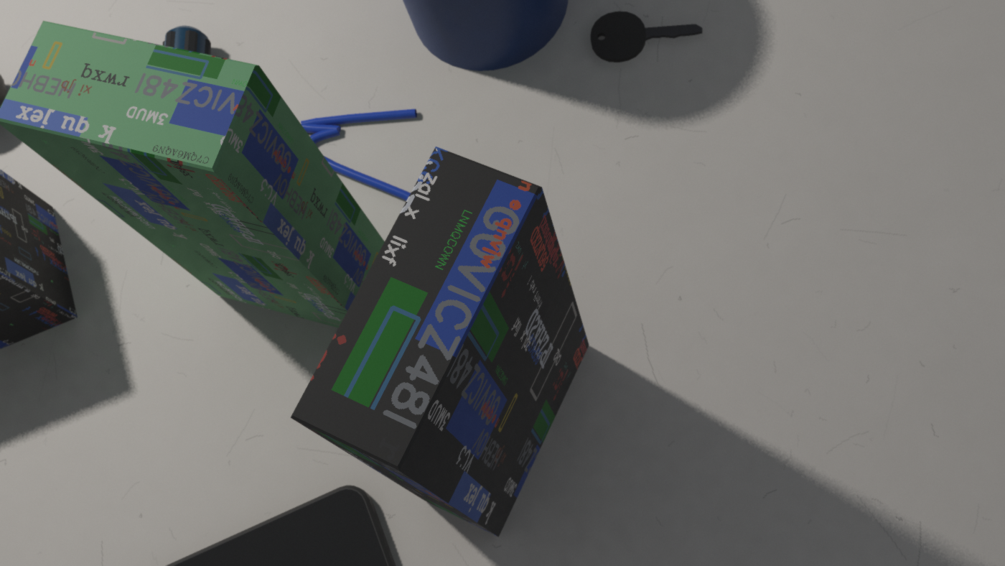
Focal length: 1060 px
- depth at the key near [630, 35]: 0.517 m.
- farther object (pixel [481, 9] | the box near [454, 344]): Pixel [481, 9].
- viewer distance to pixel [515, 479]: 0.435 m.
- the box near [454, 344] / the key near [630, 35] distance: 0.267 m.
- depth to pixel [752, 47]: 0.508 m.
